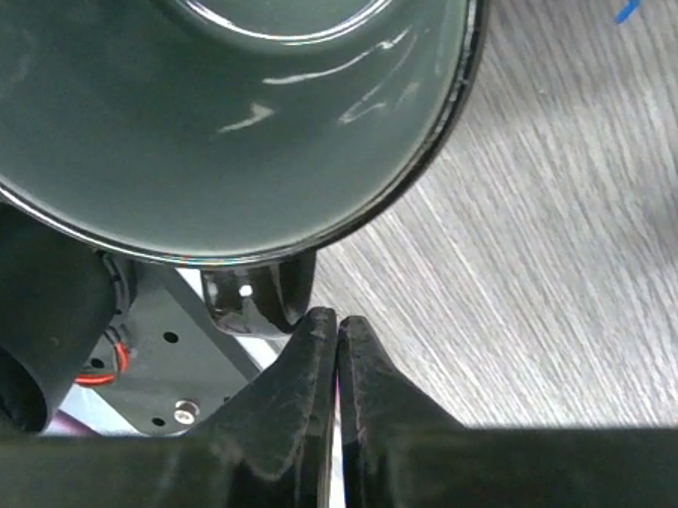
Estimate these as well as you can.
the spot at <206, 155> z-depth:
12.6 centimeters
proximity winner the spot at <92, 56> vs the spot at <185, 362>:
the spot at <92, 56>
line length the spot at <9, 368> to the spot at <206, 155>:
10.2 centimeters
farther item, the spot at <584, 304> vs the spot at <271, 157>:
the spot at <584, 304>
